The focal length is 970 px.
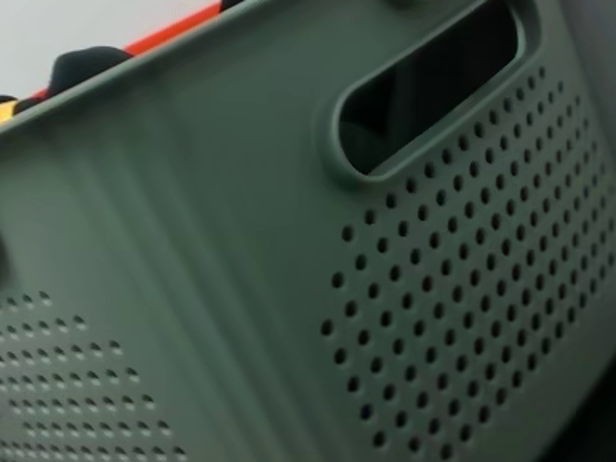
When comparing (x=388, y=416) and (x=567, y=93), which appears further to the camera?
(x=567, y=93)

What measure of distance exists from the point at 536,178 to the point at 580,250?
4.0 cm

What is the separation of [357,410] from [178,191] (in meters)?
0.092

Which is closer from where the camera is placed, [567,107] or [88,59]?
[88,59]

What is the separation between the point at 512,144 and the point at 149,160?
0.471 ft

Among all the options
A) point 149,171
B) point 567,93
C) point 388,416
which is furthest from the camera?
point 567,93

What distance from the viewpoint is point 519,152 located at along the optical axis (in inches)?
13.63

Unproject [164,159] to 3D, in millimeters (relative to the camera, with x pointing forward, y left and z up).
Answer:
(258, 39, 19)

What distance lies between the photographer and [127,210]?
0.264 m

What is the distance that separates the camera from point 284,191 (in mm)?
277

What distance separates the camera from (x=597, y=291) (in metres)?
0.387

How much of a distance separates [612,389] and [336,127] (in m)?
0.181

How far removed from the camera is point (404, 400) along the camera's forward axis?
1.022ft

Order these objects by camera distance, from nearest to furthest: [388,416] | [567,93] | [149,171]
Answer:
[149,171]
[388,416]
[567,93]

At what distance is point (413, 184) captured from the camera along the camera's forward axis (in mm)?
311

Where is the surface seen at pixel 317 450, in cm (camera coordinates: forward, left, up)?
(29.6, -0.3, -6.7)

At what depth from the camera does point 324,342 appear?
0.290 meters

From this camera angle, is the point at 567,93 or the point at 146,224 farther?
the point at 567,93

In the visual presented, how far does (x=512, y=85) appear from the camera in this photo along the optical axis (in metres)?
0.343

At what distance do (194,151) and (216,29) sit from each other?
0.033 metres

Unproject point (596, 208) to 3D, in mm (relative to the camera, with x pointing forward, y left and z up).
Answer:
(388, -114, 9)

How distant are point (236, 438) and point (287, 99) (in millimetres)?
103

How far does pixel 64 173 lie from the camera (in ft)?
0.864
